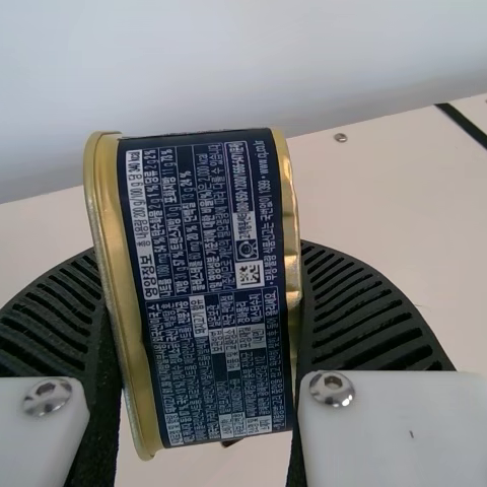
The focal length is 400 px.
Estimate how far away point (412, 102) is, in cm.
56.8
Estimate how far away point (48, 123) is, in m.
0.354
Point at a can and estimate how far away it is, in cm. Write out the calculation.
Pixel: (208, 284)
Edges: (180, 134), (229, 441)
Apparent span = sqrt((229 - 180)^2 + (441 - 134)^2) = 311 px
True span ≈ 8.0 cm
Distance = focal length * true span / apparent span = 400 * 8.0 / 311 = 10.3 cm
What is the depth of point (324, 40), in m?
0.424
